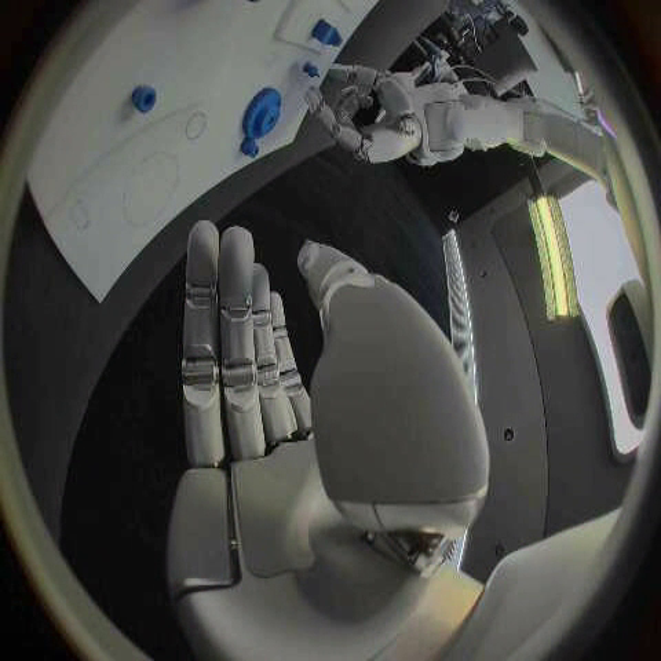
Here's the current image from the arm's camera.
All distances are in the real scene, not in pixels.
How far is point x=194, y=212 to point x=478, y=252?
about 283 cm
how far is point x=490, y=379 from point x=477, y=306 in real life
about 73 cm
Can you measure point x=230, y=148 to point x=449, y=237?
about 325 cm
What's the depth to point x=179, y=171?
about 12 cm
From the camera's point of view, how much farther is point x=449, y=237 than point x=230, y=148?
about 228 cm
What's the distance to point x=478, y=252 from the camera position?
about 188 cm
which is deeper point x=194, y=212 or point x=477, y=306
point x=477, y=306
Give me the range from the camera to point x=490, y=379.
about 131 cm
